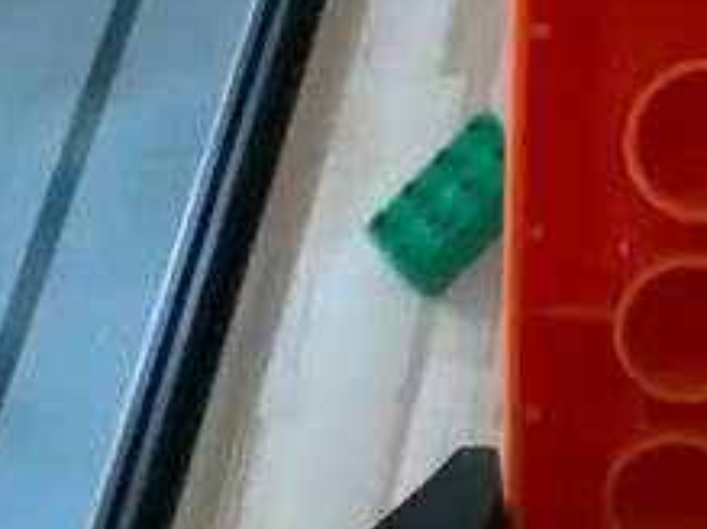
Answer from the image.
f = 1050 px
When the green brick seen at (437, 208) and the point at (627, 275) are compared by camera distance, the farther is the green brick seen at (437, 208).
When the point at (156, 153) and the point at (201, 262) are compared by camera distance, the farther is the point at (156, 153).
When the point at (66, 17) and the point at (569, 417) are compared by camera distance, the farther is the point at (66, 17).
The camera sees the point at (4, 482) at a depth of 192.8 cm.
From the lens, the point at (85, 117) is about 221.3 cm away.
Straight-line distance, the point at (627, 275) to the point at (4, 482): 197.6 cm.
The distance of the green brick seen at (437, 208) from the point at (569, 417) is about 28.8 cm.
Going straight from the point at (66, 17) to the point at (156, 153) covers 52.4 cm.
